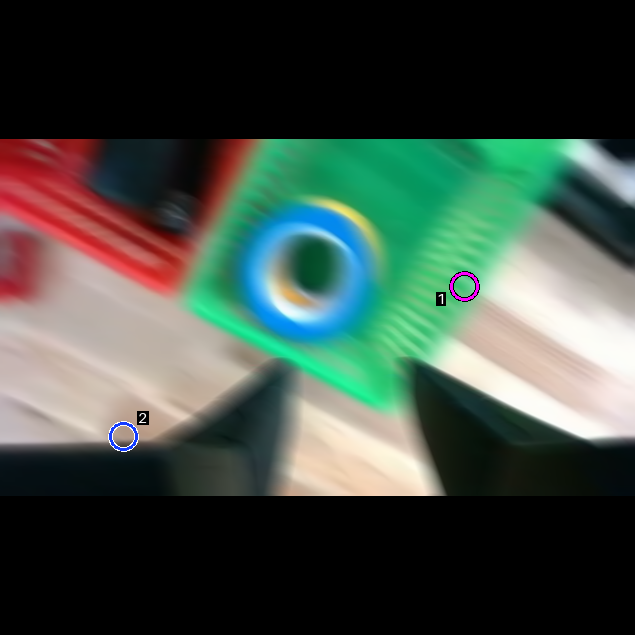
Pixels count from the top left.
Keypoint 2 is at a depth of 21.3 cm.
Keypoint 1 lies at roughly 15.3 cm from the camera.
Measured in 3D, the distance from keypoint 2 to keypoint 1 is 23.0 cm.
